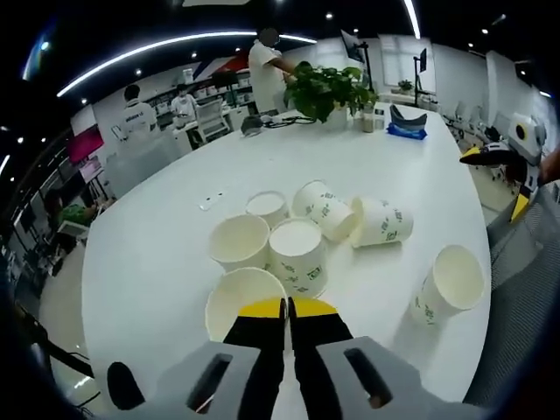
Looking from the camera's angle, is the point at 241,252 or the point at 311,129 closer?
the point at 241,252

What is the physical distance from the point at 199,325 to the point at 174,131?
9.867 feet

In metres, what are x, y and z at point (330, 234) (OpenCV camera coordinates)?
(0.064, 0.035, 0.250)

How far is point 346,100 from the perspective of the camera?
2.046ft

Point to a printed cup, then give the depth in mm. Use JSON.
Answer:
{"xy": [297, 254], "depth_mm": 166}

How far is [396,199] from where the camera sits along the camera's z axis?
321 millimetres

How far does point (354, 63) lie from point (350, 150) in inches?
216.58

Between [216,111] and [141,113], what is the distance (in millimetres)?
1343

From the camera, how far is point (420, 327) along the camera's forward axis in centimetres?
13.9

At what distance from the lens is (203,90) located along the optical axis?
13.525 feet

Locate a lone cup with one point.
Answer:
(449,286)

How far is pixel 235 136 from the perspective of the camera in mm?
948

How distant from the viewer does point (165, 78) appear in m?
3.229

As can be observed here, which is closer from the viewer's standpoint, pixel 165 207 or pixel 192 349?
pixel 192 349

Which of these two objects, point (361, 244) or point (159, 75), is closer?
point (361, 244)

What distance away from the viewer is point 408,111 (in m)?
1.083

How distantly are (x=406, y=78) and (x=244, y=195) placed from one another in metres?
5.751

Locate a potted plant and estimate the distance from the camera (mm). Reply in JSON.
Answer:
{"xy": [325, 89], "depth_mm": 550}

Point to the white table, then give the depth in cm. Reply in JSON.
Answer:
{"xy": [157, 254], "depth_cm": 31.2}

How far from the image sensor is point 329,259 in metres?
0.252

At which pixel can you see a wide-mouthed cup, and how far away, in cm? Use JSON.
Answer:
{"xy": [239, 242], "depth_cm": 19.7}

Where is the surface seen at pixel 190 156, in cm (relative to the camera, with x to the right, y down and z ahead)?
(-48.4, -27.4, 84.0)
